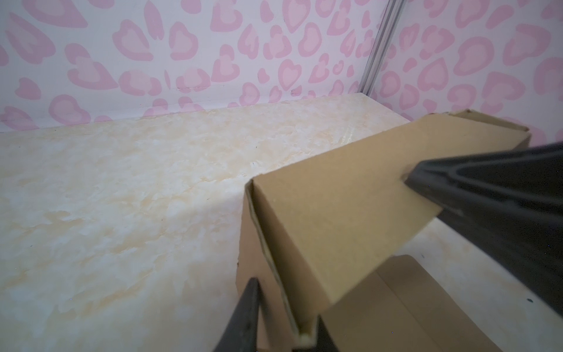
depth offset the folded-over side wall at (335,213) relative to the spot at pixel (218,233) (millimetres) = -175
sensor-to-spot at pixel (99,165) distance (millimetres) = 311
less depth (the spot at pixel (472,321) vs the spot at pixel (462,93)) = spot at pixel (472,321)
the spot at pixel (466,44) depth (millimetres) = 456
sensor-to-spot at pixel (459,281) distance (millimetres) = 234
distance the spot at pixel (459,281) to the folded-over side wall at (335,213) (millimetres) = 275
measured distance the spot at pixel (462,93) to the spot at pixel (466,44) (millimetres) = 101
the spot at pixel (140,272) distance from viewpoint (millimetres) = 208
